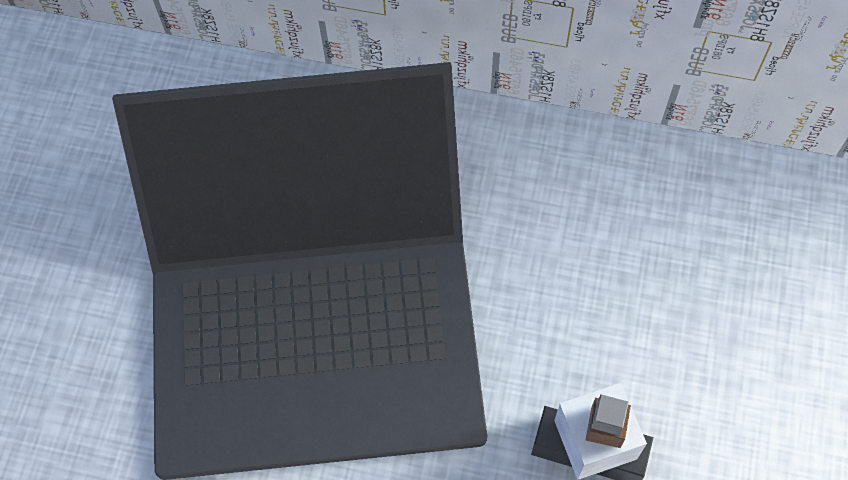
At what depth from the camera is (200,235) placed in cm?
120.6

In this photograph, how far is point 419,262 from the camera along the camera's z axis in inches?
48.24

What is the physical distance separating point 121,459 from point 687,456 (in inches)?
21.95

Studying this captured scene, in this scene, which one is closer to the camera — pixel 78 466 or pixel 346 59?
pixel 78 466

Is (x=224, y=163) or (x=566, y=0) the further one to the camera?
(x=566, y=0)

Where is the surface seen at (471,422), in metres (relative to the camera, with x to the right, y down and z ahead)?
(0.047, 0.180, 1.155)

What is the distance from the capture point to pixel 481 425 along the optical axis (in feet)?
3.784

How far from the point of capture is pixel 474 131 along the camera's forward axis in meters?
1.301

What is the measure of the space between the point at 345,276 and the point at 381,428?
0.167 meters

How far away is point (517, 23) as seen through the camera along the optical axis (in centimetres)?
133.4

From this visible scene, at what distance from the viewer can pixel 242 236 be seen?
121.1cm

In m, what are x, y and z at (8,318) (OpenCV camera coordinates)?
(-0.433, 0.082, 1.221)

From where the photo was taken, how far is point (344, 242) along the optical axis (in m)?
1.223

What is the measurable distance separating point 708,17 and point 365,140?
39.5 cm

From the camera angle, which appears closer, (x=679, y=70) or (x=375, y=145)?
(x=375, y=145)

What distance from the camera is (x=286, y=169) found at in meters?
1.174

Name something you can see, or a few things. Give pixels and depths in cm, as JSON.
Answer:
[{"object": "cube", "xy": [610, 414], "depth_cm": 100.3}]

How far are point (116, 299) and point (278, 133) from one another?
10.07 inches
